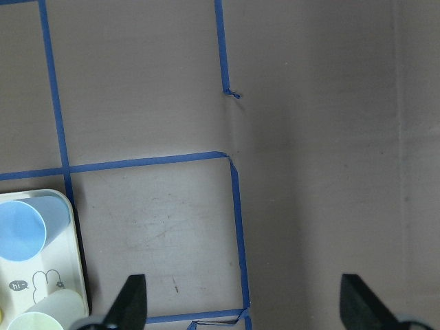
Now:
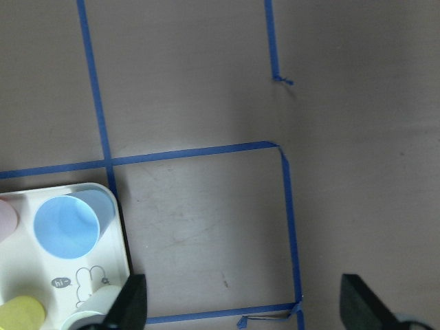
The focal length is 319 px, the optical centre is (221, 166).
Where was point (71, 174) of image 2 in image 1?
[30, 181]
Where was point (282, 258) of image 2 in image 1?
[232, 264]
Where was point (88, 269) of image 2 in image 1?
[44, 272]
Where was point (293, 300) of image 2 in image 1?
[241, 306]
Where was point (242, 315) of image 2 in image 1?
[191, 321]
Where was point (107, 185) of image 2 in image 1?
[64, 192]
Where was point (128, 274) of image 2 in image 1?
[82, 278]
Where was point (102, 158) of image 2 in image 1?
[60, 166]
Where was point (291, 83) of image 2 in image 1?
[240, 97]
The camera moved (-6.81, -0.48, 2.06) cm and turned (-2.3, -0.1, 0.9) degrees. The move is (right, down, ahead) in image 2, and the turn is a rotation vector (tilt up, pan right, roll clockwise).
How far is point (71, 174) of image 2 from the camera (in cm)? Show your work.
Match in image 1: (30, 181)
Lens distortion: small
With the camera's turn undone = (30, 181) rotated by (2.3, 0.1, -0.9) degrees = (31, 171)
Shift in x = 31 - 71 = -40 px
Pixels from centre = 31 - 221 = -190 px
Depth = (focal length × move right - pixels from centre × move ahead) / shift = (319 × (-6.81) - (-190) × 2.06) / (-40) = (-2172.39 - (-391.4)) / (-40) = -1780.99 / (-40) = 44.5 cm
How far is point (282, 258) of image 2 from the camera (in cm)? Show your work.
Match in image 1: (232, 264)
Lens distortion: small
With the camera's turn undone = (232, 264) rotated by (2.3, 0.1, -0.9) degrees = (234, 250)
Shift in x = 234 - 282 = -48 px
Pixels from centre = 234 - 221 = 13 px
Depth = (focal length × move right - pixels from centre × move ahead) / shift = (319 × (-6.81) - 13 × 2.06) / (-48) = (-2172.39 - 26.78) / (-48) = -2199.17 / (-48) = 45.8 cm
